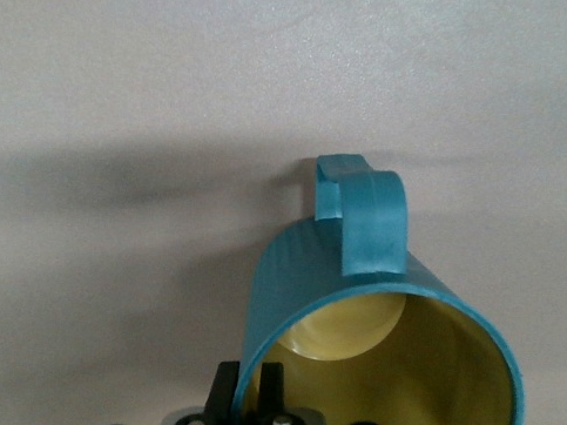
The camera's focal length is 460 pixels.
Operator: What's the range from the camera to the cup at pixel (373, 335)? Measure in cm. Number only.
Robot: 20.9
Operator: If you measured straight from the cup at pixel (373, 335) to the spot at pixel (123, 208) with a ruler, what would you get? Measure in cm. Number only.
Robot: 12.7
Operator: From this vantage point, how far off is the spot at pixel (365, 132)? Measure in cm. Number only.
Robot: 19.6
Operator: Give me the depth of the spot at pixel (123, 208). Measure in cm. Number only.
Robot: 20.0
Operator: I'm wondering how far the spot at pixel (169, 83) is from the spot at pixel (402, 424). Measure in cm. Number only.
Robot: 16.4
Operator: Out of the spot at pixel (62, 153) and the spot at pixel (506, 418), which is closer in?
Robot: spot at pixel (506, 418)
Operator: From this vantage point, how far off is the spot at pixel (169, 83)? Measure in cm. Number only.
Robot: 18.9
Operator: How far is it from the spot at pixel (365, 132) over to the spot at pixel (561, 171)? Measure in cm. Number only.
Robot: 9.1
